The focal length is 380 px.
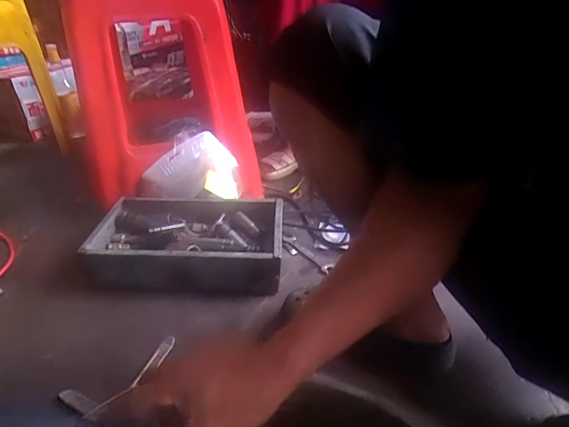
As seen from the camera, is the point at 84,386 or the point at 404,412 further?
the point at 84,386

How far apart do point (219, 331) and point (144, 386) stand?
11.86 inches

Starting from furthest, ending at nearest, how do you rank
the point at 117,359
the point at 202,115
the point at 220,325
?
the point at 202,115, the point at 220,325, the point at 117,359

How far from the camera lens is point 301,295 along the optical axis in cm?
58.8

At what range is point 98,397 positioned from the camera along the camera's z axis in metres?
0.497

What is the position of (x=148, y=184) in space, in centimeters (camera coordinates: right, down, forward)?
(-28.2, -6.1, 79.1)

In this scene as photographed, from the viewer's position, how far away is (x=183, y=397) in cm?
28.6

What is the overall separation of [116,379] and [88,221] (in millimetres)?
468

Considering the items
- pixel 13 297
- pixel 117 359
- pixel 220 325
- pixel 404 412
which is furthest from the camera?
pixel 13 297

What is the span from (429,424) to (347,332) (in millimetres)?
129

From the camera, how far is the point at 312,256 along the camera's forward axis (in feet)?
2.478

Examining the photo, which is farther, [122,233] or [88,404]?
[122,233]

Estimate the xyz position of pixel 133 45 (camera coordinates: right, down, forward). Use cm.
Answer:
(-59.6, -66.2, 149.5)

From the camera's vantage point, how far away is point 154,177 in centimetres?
78.9

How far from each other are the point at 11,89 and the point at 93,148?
351mm

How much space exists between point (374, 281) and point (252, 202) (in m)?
0.501

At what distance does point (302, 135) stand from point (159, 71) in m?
1.057

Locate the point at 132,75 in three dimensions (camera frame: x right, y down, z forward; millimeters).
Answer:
(-451, -409, 1128)

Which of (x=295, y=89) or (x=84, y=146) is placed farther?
(x=84, y=146)

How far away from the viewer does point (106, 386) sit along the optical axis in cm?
51.1

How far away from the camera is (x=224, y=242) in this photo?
736mm

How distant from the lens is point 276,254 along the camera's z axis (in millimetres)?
644

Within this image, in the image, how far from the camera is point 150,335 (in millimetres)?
587
